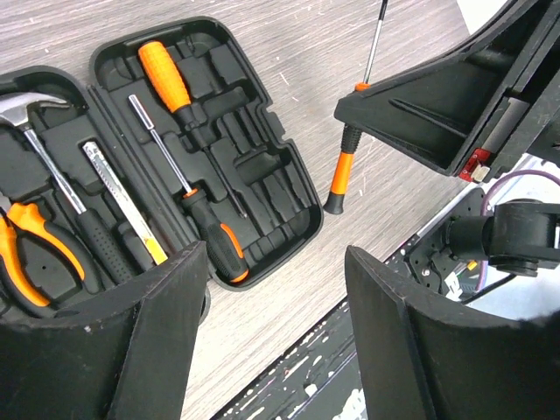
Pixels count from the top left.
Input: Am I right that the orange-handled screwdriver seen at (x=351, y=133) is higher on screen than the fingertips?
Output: yes
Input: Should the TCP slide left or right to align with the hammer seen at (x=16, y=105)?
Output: left
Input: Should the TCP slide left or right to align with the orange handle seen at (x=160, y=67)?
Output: left
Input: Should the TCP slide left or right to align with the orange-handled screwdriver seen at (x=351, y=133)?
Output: right
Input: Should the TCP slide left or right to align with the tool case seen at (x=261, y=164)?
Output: left
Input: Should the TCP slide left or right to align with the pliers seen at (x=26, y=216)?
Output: left
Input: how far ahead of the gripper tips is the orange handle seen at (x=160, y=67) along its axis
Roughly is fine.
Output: 9 in
